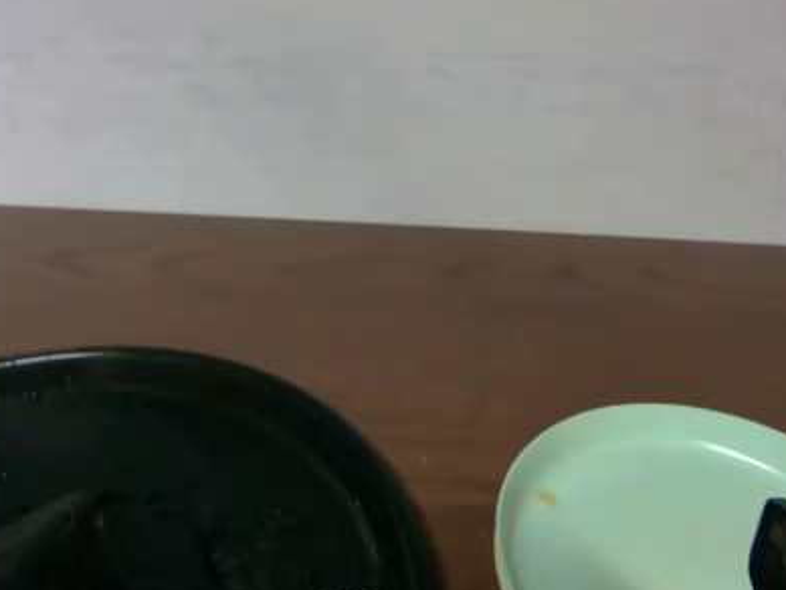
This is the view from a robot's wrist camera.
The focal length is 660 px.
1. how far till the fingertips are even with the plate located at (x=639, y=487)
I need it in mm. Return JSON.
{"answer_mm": 188}
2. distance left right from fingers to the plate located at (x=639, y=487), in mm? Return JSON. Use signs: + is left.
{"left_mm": -107}
